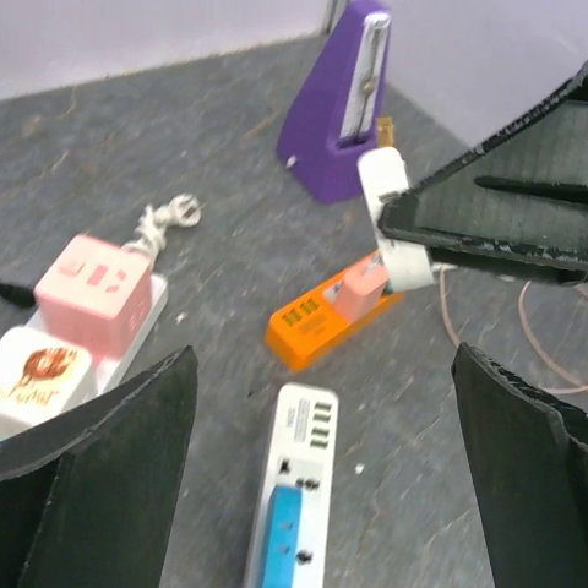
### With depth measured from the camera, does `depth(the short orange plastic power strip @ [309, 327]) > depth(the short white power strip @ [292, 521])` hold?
yes

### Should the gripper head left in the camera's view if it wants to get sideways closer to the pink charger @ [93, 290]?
yes

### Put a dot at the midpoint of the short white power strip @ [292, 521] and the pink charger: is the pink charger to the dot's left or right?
left

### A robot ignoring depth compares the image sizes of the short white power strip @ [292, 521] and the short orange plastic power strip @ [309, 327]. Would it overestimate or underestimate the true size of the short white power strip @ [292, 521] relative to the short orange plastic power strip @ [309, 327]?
overestimate

